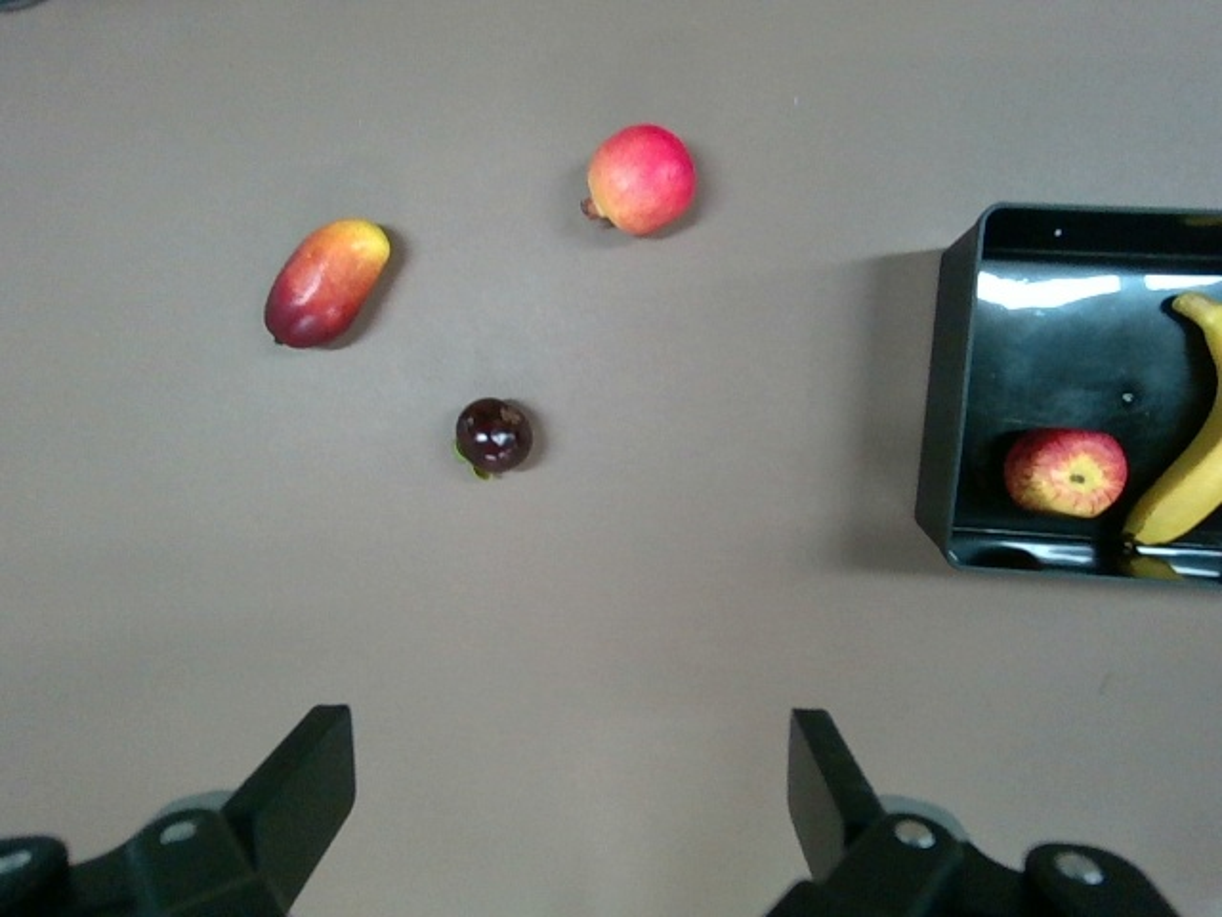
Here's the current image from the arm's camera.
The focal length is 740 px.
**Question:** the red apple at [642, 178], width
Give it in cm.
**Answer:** 8cm.

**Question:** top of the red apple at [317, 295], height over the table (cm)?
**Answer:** 6cm.

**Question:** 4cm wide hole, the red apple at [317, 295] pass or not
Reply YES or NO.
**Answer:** NO.

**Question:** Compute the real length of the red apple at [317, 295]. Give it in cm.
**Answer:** 11cm.

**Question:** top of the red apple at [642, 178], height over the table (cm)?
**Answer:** 7cm.

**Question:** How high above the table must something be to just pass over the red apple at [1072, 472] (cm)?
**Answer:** 7cm.

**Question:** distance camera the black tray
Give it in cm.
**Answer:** 57cm.

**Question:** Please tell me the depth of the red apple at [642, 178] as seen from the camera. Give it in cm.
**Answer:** 52cm.

